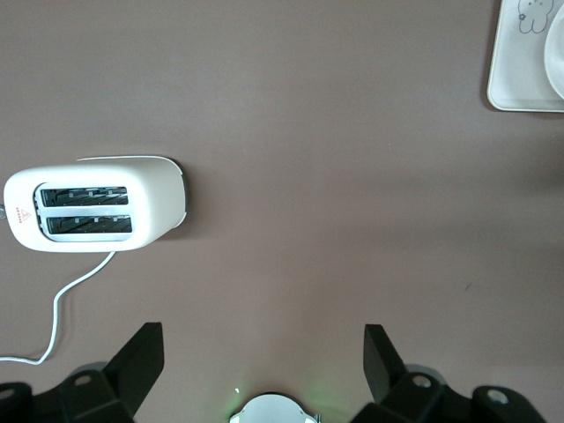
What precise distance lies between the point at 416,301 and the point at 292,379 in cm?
30.5

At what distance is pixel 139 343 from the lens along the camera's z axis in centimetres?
12.9

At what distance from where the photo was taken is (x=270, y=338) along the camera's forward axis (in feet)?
2.295

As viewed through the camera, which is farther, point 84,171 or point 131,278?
point 131,278

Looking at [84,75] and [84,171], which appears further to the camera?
[84,75]

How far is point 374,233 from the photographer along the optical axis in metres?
0.638

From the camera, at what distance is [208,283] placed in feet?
2.224

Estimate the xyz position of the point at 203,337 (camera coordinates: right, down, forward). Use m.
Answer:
(-0.169, 0.253, 0.707)

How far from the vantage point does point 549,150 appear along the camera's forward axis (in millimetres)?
588

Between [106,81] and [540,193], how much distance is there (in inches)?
31.40

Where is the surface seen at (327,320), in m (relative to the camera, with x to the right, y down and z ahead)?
(0.085, 0.210, 0.684)

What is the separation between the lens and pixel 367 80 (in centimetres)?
57.7

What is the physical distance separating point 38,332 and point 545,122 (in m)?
1.064

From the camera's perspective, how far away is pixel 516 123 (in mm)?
581

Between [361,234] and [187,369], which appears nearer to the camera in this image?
[361,234]

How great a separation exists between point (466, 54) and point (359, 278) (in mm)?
432

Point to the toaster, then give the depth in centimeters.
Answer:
(92, 207), 50.5 centimeters

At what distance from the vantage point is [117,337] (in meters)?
0.717
